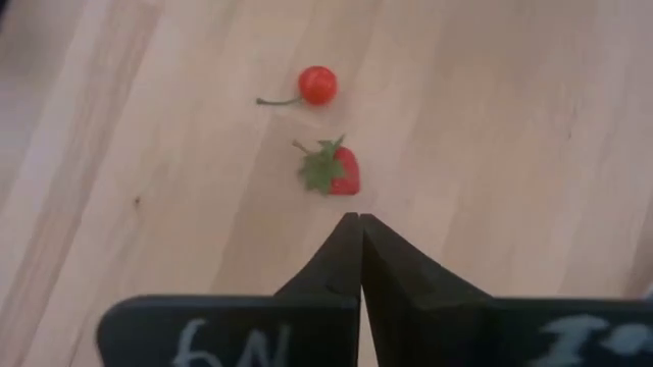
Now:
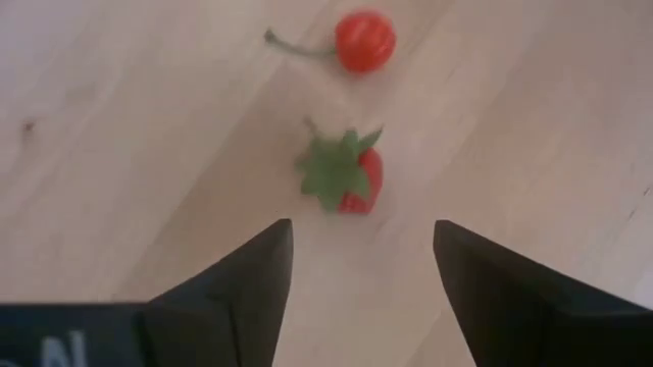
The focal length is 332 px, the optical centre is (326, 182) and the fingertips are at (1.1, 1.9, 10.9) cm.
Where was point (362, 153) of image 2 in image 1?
[336, 151]
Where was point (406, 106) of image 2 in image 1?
[362, 114]
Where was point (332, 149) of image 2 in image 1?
[317, 156]
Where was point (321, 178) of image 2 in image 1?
[315, 177]
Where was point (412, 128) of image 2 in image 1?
[371, 127]
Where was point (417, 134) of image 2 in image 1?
[376, 129]
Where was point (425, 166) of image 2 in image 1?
[390, 149]
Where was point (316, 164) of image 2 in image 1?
[310, 169]
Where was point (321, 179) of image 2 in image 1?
[316, 177]
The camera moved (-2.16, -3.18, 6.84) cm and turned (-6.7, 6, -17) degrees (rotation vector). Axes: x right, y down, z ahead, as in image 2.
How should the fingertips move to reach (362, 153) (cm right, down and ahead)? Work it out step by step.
Same point in image 1: (336, 151)
Lens distortion: small
With the camera's turn undone = (336, 151) rotated by (6.7, -6, 17) degrees = (316, 111)
Disparity in x = 316 − 362 = -46 px
Pixels from centre = 316 − 326 = -10 px
Depth = (focal length × move right − pixels from centre × move ahead) ÷ disparity = (332 × (-2.16) − (-10) × 6.84) ÷ (-46) = (-717.12 − (-68.4)) ÷ (-46) = -648.72 ÷ (-46) = 14.1 cm
Right of the camera = (x − centre x) × depth ÷ focal length = (362 − 326) × 14.1 ÷ 332 = 1.5 cm
Down from the camera = (y − centre y) × depth ÷ focal length = (153 − 182) × 14.1 ÷ 332 = -1.2 cm
Offset = (right, down, depth) − fingertips = (1.5, -1.2, 14.1) − (1.1, 1.9, 10.9) = (0.4, -3.1, 3.2) cm
Would the fingertips close on that exact spot? no
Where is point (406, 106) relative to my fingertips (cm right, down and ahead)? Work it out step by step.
Same point in image 1: (362, 114)
Lens distortion: small
With the camera's turn undone = (362, 114) rotated by (6.7, -6, 17) degrees = (353, 83)
Disparity in x = 353 − 406 = -53 px
Pixels from centre = 353 − 326 = 27 px
Depth = (focal length × move right − pixels from centre × move ahead) ÷ disparity = (332 × (-2.16) − 27 × 6.84) ÷ (-53) = (-717.12 − 184.68) ÷ (-53) = -901.8 ÷ (-53) = 17.0 cm
Right of the camera = (x − centre x) × depth ÷ focal length = (406 − 326) × 17.0 ÷ 332 = 4.1 cm
Down from the camera = (y − centre y) × depth ÷ focal length = (106 − 182) × 17.0 ÷ 332 = -3.9 cm
Offset = (right, down, depth) − fingertips = (4.1, -3.9, 17.0) − (1.1, 1.9, 10.9) = (3.0, -5.8, 6.1) cm
Would the fingertips close on that exact spot? no
